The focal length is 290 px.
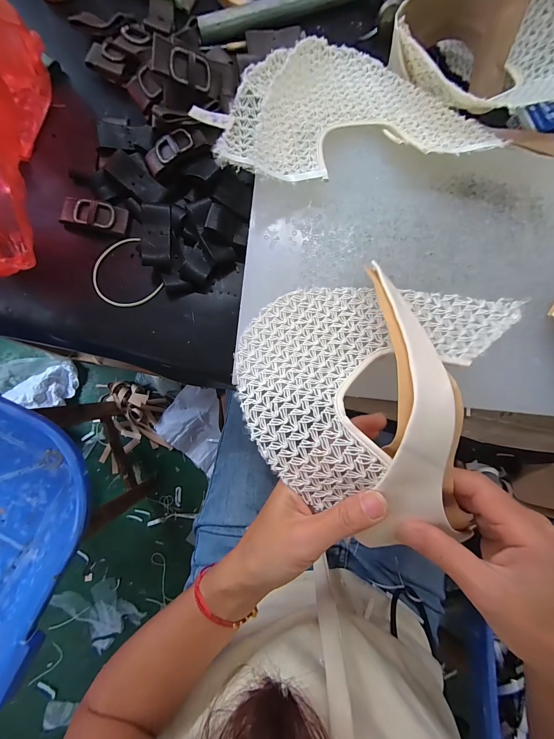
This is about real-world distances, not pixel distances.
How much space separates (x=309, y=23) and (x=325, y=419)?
461mm

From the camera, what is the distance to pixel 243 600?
20.8cm

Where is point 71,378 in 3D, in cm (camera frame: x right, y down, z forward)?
(-65.7, 2.9, 92.6)

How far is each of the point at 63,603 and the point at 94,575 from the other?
0.107 metres

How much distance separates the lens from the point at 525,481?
0.335 metres

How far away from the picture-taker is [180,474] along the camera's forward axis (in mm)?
937

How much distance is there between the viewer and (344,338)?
234 mm

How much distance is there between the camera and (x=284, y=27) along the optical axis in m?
0.330

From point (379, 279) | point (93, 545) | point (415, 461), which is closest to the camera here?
point (415, 461)

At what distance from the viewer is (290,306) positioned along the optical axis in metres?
0.250

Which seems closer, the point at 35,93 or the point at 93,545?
the point at 35,93

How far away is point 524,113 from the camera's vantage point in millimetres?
328

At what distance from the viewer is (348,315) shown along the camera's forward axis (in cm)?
24.4

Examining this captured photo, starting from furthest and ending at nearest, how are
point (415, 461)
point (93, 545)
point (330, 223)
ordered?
1. point (93, 545)
2. point (330, 223)
3. point (415, 461)

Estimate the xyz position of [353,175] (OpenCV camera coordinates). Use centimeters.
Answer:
(7.2, -18.1, 27.2)

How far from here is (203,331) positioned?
0.286 metres

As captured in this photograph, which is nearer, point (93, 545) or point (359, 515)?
point (359, 515)

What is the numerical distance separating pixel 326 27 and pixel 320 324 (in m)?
0.379

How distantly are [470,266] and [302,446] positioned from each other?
0.774 feet

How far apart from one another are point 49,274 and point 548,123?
55.6 cm

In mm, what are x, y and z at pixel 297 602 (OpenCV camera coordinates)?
(20, 238, 296)

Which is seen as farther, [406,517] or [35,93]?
[35,93]

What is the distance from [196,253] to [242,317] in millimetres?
94
